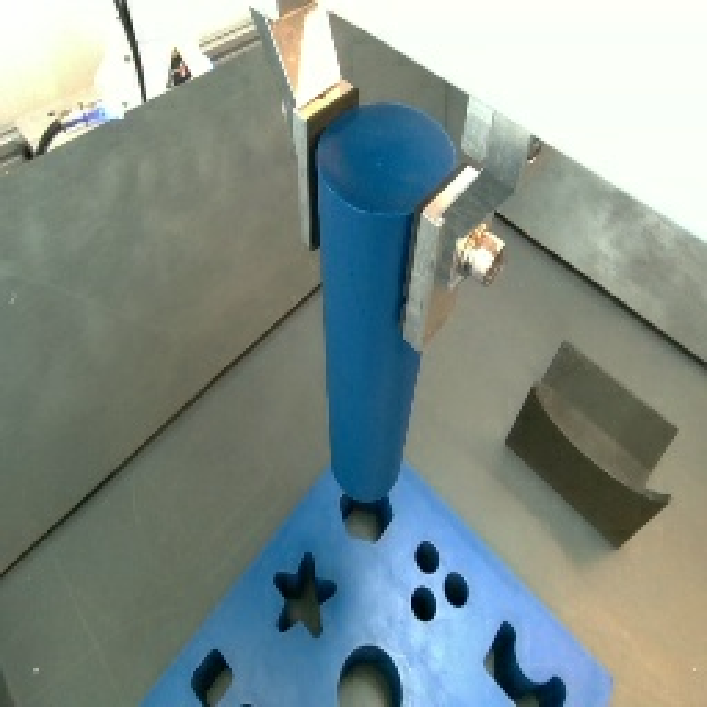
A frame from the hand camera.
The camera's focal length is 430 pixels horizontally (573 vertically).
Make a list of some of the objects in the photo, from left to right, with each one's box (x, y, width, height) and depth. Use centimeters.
- blue board with holes: [144, 467, 466, 240]; 32.3 cm
- dark gray curved block: [505, 342, 172, 205]; 44.8 cm

